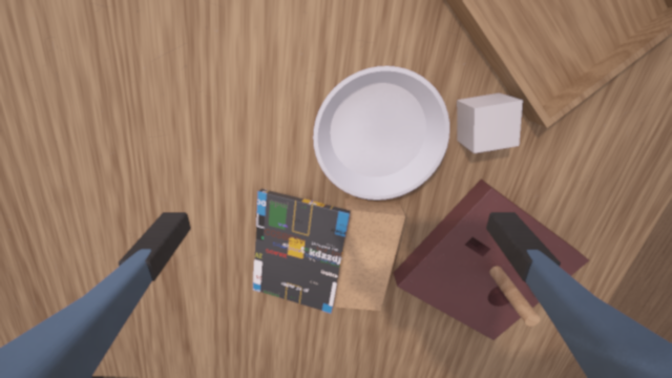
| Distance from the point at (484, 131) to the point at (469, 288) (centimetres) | 17.3 cm |
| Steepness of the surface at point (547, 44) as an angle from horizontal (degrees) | 0° |
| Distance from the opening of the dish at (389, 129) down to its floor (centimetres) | 1.8 cm |
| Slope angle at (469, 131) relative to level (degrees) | 88° |
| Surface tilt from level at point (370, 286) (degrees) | 0° |
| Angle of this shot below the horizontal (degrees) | 65° |
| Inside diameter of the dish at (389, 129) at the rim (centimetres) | 10.7 cm |
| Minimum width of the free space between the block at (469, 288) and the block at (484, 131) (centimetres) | 4.3 cm |
